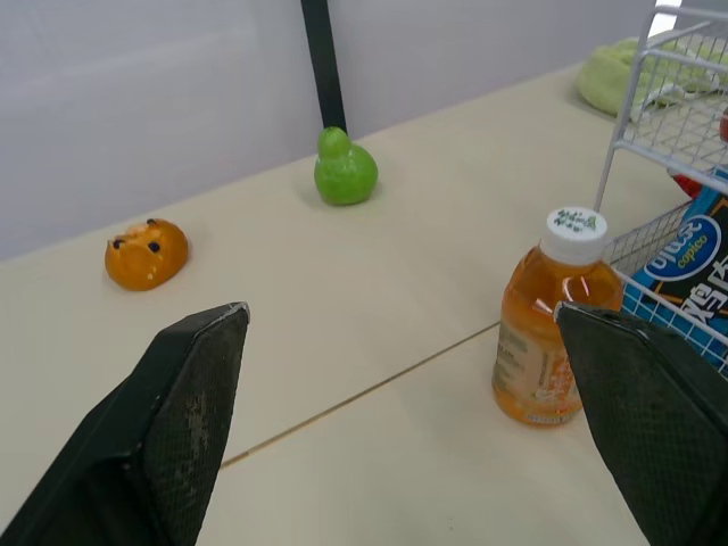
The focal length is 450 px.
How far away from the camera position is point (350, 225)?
0.503 metres

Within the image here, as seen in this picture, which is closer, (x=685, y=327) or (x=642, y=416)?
(x=642, y=416)

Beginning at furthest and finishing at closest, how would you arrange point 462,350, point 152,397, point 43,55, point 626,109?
point 43,55 → point 462,350 → point 626,109 → point 152,397

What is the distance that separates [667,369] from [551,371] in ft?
0.663

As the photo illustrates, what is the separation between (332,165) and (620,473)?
460 millimetres

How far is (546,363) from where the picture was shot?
9.95 inches

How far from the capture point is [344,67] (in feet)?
2.507

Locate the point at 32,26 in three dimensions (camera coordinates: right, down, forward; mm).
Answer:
(-413, -305, 547)

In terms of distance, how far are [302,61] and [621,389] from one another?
762mm

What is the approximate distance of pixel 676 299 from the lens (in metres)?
0.301

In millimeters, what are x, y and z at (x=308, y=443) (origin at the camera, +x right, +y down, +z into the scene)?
(-41, 118, 314)

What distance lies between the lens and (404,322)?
1.264ft

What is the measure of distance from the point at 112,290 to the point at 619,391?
0.493 m

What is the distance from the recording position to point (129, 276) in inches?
17.48

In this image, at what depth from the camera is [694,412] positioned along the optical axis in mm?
61

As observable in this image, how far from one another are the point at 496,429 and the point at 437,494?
0.061 m

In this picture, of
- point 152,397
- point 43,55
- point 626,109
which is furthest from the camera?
point 43,55

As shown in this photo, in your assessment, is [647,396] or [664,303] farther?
[664,303]

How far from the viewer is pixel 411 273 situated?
432 millimetres

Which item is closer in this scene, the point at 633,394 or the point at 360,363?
the point at 633,394

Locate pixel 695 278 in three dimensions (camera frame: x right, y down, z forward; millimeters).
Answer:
(217, 3, 293)

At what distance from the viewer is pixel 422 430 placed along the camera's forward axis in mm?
311

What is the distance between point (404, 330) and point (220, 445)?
304 mm
